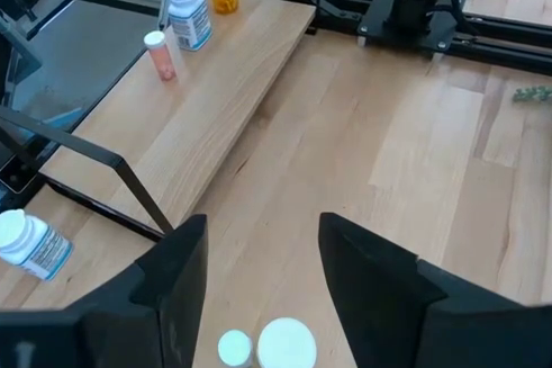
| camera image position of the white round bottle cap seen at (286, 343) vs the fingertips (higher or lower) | Lower. |
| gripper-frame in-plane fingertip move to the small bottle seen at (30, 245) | Left: 22 centimetres, down: 14 centimetres. |
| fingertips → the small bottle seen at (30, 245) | 34 centimetres. |
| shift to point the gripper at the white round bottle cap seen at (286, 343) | Right: 3 centimetres, down: 17 centimetres. |
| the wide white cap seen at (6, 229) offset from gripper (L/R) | Left: 23 centimetres. |
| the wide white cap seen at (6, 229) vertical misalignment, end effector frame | Down: 12 centimetres. |
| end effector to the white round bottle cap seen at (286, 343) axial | 12 centimetres. |
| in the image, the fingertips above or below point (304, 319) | Above. |
